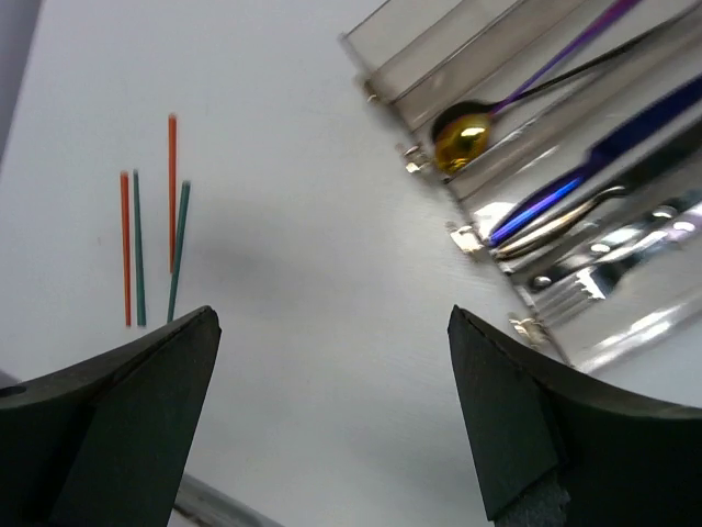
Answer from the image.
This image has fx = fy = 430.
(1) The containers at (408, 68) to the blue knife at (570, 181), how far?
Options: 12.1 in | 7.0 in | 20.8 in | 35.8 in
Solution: 7.0 in
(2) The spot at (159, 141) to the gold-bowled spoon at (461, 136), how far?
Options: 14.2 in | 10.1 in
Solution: 14.2 in
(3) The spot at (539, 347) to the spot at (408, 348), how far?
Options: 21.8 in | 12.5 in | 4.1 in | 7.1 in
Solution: 4.1 in
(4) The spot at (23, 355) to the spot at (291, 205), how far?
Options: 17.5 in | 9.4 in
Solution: 17.5 in
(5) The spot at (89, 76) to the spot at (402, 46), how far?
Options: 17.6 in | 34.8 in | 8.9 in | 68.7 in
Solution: 17.6 in
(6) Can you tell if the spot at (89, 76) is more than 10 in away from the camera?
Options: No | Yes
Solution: Yes
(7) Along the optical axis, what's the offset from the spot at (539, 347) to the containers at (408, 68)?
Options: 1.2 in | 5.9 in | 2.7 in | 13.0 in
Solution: 2.7 in
